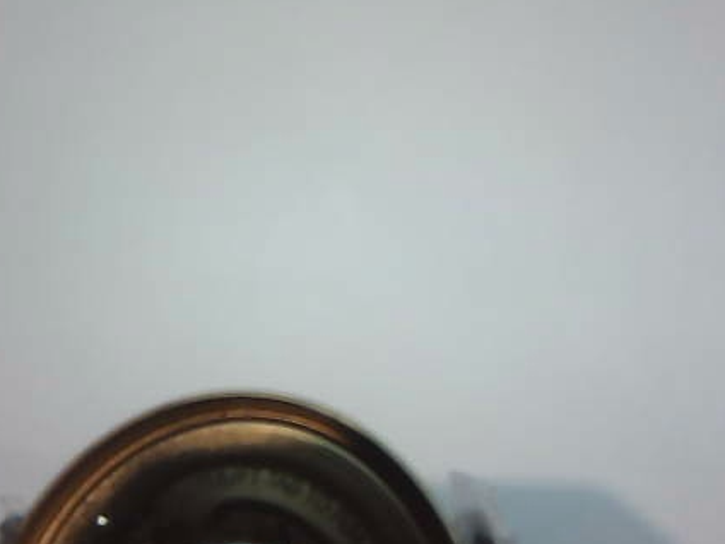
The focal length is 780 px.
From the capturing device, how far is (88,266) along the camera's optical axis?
19.2 cm

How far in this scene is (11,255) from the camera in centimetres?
19.6

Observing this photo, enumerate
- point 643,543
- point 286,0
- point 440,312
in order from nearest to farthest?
1. point 643,543
2. point 440,312
3. point 286,0

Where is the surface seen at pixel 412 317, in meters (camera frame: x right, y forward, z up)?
(0.011, 0.176, -0.010)

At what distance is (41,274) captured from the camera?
0.192 metres

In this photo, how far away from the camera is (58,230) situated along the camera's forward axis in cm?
19.8

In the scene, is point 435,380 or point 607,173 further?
point 607,173

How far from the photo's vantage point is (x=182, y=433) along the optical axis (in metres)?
0.092

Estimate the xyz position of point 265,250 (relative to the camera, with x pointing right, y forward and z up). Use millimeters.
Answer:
(-24, 189, 5)

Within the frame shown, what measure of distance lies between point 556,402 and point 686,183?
6.3cm

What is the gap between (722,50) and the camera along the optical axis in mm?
203

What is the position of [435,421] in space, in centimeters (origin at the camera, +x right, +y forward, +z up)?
(1.5, 16.3, -3.1)

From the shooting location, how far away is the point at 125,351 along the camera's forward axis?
17.9cm

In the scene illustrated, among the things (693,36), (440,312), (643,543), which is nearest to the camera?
(643,543)

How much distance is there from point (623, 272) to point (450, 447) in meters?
0.055

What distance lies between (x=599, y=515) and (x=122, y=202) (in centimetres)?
13.4

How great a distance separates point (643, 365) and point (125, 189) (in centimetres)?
13.3

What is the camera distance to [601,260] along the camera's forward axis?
0.178 m

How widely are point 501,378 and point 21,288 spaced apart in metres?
0.118

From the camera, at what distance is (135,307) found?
18.4 centimetres

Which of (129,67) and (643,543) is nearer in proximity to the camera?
(643,543)

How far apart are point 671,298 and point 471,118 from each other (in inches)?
2.59

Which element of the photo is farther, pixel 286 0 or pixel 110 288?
pixel 286 0
